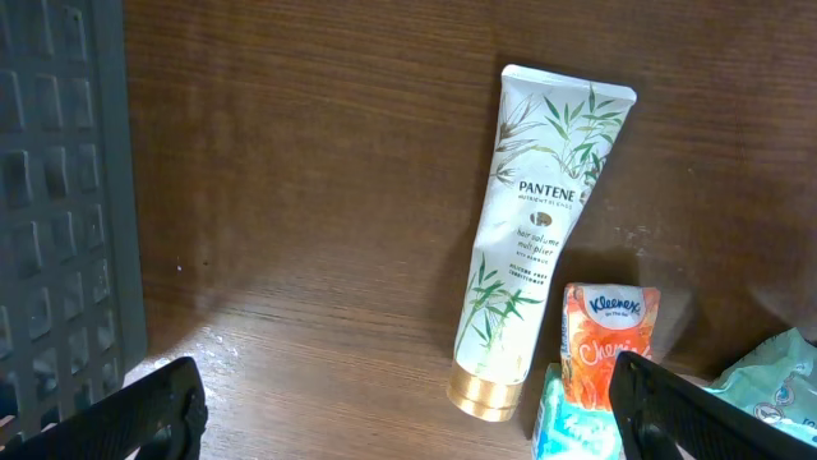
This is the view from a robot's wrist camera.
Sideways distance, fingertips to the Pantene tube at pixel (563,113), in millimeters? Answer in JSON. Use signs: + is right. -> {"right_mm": 88}
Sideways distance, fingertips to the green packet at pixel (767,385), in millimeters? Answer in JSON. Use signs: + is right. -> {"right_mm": 214}
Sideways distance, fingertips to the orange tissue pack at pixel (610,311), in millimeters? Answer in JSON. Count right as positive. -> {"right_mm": 122}
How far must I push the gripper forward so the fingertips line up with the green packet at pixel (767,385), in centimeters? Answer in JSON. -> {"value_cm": 10.9}
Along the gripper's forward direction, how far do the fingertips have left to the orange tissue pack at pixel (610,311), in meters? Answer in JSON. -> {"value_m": 0.133}
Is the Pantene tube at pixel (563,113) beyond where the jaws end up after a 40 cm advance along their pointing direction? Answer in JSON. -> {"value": false}
